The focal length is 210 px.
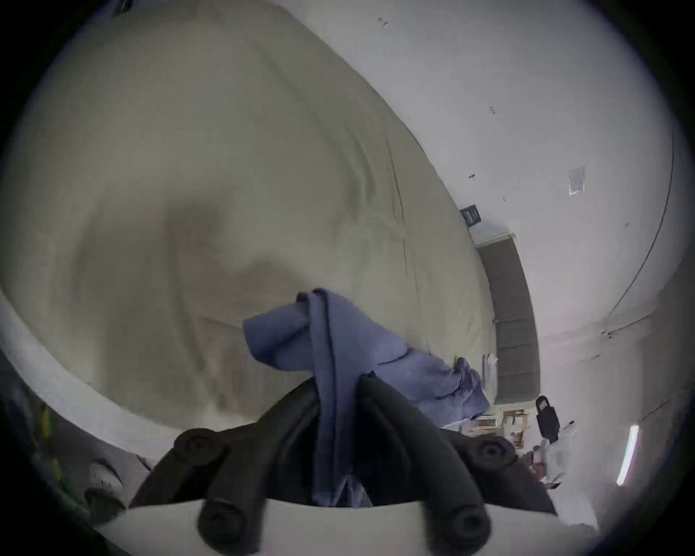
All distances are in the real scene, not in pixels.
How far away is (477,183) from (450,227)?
0.566m

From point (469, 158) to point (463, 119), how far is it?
23.4 centimetres

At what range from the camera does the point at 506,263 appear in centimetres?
113.6

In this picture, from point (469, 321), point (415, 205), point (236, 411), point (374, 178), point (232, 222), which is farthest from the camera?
point (469, 321)

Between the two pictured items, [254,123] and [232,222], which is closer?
[232,222]

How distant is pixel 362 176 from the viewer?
0.339 meters

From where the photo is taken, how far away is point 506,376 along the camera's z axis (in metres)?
0.824

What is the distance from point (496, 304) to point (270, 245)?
1344 mm

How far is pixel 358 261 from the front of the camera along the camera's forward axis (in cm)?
27.7

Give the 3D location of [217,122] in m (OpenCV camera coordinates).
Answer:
(-0.146, -0.174, 0.154)

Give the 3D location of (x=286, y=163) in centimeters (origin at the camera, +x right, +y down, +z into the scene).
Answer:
(-7.5, -14.2, 21.9)

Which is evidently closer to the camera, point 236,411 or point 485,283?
point 236,411

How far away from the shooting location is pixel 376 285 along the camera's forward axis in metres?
0.294

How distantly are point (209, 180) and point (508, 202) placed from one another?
154.8 centimetres

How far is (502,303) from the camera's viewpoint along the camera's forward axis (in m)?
1.036

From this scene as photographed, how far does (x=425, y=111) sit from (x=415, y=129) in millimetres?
115

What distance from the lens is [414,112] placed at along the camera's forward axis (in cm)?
76.2

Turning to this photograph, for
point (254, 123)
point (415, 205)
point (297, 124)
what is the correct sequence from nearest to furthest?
point (254, 123)
point (297, 124)
point (415, 205)

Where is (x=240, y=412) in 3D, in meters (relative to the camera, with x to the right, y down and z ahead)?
(-0.088, 0.110, 0.131)

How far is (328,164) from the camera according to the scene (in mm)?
278

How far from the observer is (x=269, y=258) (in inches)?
7.24

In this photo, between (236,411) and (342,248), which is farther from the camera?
(342,248)

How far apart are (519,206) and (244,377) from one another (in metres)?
1.644
